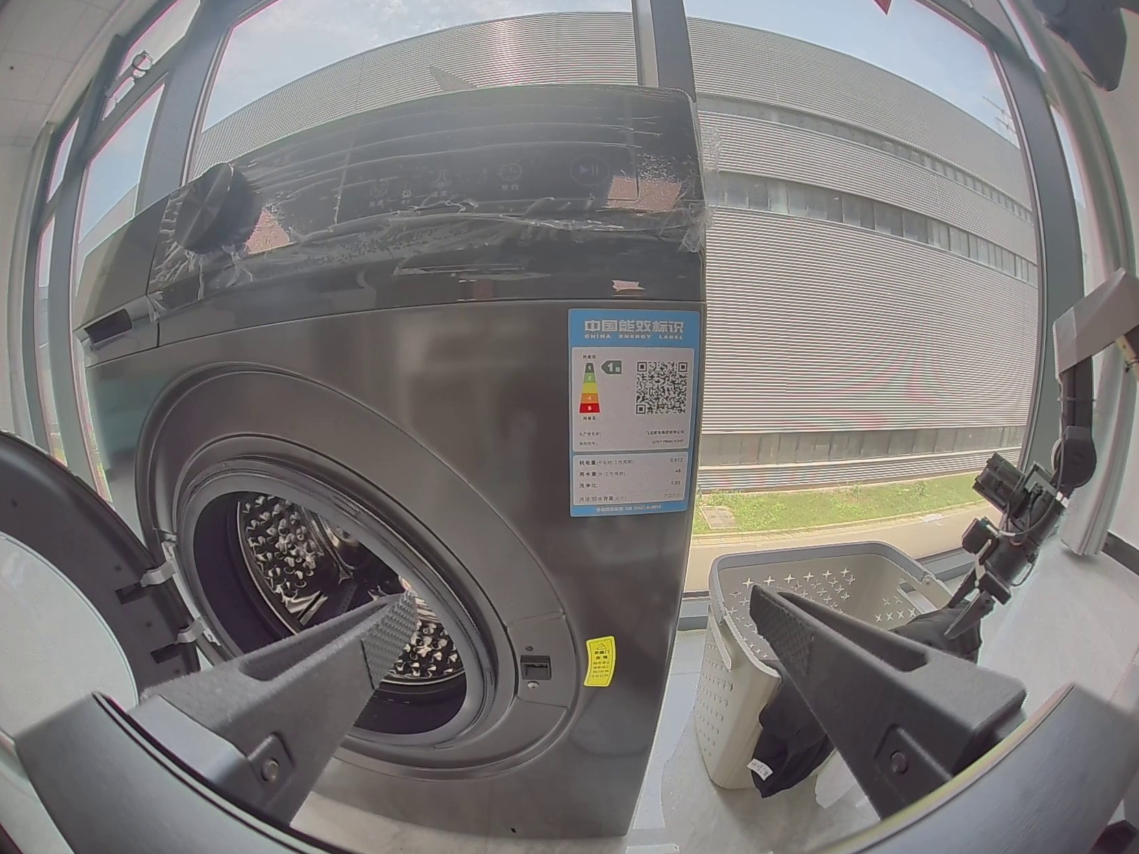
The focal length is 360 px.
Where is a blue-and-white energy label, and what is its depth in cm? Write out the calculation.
Pixel: (632, 408)
Edge pixels: (634, 309), (634, 514)
Size in the image = 514 - 309 = 205 px
Real size: about 10.9 cm
Depth = focal length * real size / size in the image = 360 * 10.9 / 205 = 19.1 cm
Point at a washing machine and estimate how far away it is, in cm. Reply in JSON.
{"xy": [469, 370], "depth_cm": 17.3}
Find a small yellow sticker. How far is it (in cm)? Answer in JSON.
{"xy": [598, 659], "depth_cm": 21.7}
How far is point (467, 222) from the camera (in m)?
0.155
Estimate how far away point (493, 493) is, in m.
0.188
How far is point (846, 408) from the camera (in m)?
0.916
